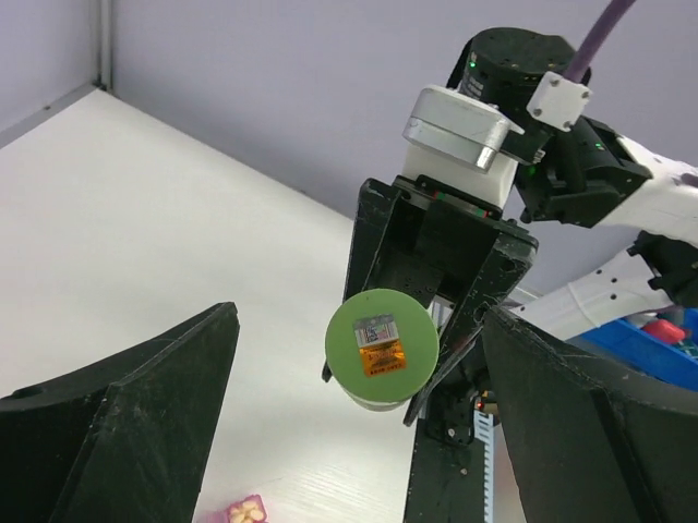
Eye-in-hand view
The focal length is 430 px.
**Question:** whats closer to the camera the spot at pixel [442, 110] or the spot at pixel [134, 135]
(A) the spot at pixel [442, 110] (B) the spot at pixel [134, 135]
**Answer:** A

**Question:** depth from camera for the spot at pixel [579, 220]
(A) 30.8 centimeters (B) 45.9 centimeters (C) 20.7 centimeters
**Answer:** A

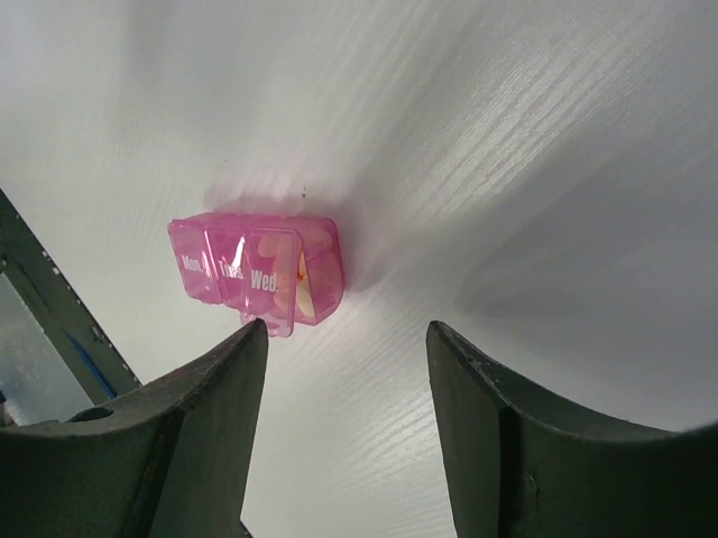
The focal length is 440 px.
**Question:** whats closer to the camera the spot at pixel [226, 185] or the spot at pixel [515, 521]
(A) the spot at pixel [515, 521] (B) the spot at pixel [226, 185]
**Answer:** A

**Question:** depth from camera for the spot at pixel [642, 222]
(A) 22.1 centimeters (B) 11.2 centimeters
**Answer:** B

